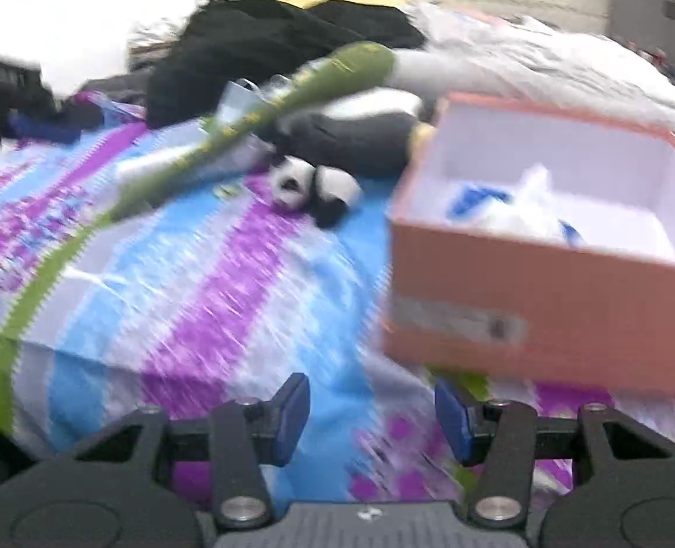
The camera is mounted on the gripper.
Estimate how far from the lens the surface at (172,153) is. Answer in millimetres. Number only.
568
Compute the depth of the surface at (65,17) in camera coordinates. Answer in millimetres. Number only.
1344
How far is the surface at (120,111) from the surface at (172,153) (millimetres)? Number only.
442
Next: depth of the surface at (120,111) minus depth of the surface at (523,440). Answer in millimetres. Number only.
785
